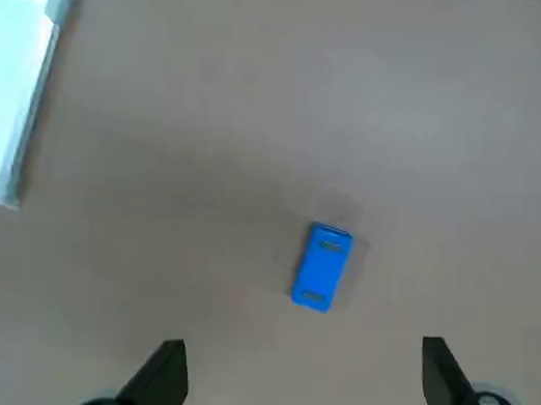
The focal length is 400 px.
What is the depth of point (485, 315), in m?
0.565
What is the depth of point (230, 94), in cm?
52.2
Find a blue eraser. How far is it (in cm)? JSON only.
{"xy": [330, 243], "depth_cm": 51.9}
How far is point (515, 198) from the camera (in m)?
0.539
